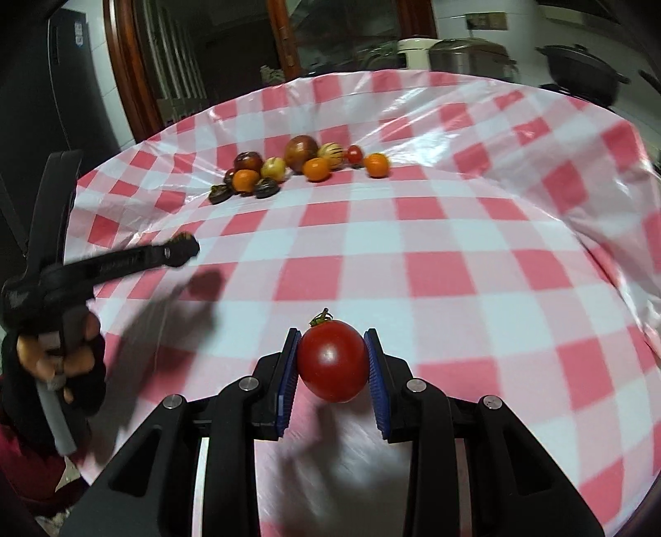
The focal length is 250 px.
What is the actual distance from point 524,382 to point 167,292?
348 millimetres

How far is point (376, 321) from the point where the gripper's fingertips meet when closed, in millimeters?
63

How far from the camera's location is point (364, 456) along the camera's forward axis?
0.384 feet

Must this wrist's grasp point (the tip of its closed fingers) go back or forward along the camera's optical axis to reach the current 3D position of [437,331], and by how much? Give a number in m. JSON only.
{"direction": "forward", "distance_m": 0.039}

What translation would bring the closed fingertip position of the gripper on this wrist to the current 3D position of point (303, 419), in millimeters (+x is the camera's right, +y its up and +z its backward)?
(-19, -54, -10)

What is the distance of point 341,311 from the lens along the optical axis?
0.197 meters

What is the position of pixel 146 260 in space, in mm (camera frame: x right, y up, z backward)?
(-112, 8, -124)

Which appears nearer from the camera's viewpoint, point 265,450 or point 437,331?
point 265,450

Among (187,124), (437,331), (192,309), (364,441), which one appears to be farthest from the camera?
(187,124)

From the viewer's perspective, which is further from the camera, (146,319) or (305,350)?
(146,319)

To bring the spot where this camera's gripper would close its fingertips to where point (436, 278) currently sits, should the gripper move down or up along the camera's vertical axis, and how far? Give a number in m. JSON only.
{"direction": "up", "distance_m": 0.033}

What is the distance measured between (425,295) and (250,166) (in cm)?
36.5

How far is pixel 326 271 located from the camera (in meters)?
0.232

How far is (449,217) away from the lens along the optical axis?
263 mm

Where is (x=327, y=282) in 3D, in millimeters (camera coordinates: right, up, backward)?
(-3, -7, -222)

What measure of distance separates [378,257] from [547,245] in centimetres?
19.6

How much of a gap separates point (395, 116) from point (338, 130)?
11.1 centimetres

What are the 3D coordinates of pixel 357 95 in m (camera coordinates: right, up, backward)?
(0.047, 0.325, -0.380)

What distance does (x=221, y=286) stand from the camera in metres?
0.242

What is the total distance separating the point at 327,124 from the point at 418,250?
1.070 feet

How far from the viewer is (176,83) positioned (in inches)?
51.08

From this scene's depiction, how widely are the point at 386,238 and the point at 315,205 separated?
0.121 m

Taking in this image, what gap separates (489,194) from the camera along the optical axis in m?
0.291

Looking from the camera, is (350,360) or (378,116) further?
(378,116)

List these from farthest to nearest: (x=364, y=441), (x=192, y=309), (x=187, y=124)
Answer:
(x=187, y=124) > (x=192, y=309) > (x=364, y=441)

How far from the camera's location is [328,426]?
0.134 m

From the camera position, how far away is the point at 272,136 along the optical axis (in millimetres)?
434
